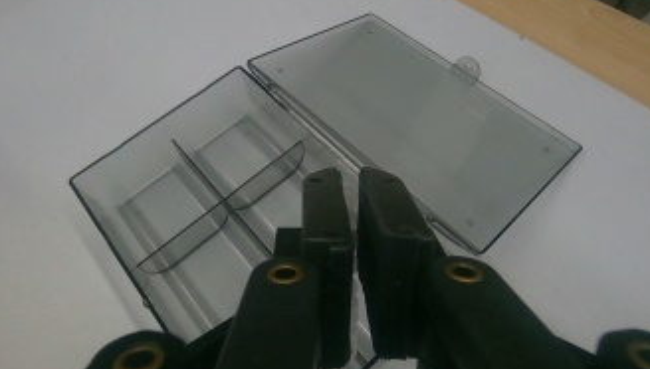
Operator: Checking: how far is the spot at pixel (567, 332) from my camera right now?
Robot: 0.229 m
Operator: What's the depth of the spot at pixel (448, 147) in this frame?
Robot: 0.286 m
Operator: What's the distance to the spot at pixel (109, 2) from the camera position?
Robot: 0.385 m
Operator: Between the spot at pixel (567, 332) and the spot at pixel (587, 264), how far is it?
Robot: 0.041 m
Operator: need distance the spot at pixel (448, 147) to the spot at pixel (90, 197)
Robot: 0.225 m
